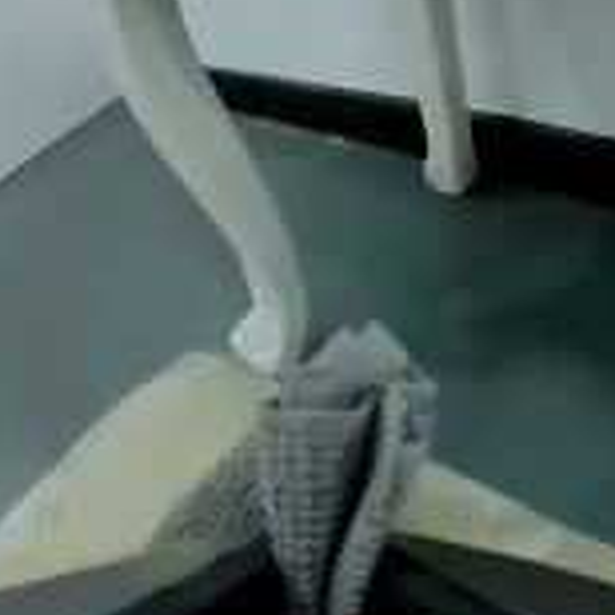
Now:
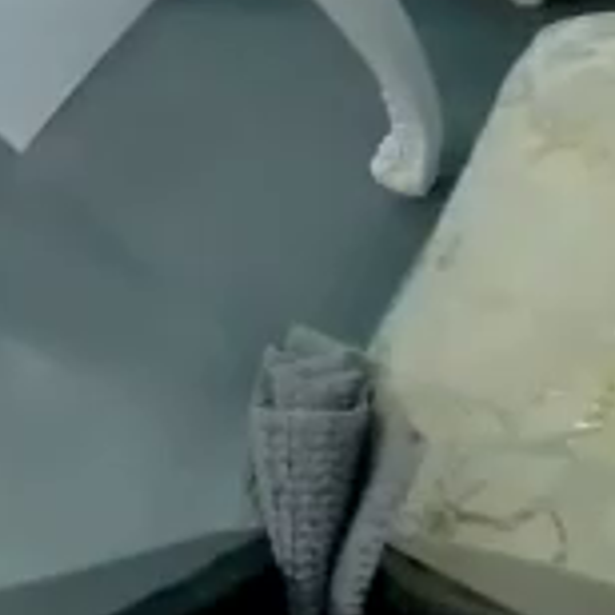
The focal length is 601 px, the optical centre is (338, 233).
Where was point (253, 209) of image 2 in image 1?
[131, 342]
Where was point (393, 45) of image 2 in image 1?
[256, 229]
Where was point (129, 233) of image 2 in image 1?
[16, 333]
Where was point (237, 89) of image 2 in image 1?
[157, 212]
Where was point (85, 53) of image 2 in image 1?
[37, 135]
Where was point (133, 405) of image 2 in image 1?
out of view
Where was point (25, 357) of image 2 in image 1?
out of view
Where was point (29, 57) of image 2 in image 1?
out of view
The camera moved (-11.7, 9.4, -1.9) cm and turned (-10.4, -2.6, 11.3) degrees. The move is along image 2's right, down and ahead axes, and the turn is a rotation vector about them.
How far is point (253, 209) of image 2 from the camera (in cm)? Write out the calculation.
Same point in image 1: (131, 342)
Lens distortion: too large to triangulate
Depth ≈ 92.2 cm
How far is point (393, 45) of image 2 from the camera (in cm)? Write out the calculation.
Same point in image 1: (256, 229)
Lens distortion: small
Corrected for the turn = (256, 229) rotated by (10.4, 2.6, -11.3) degrees = (272, 133)
Parallax in x = 272 − 393 = -121 px
Pixels from centre = 272 − 338 = -66 px
Depth = (focal length × move right − pixels from centre × move ahead) / parallax = (601 × (-11.7) − (-66) × (-1.9)) / (-121) = (-7031.7 − 125.4) / (-121) = -7157.1 / (-121) = 59.1 cm
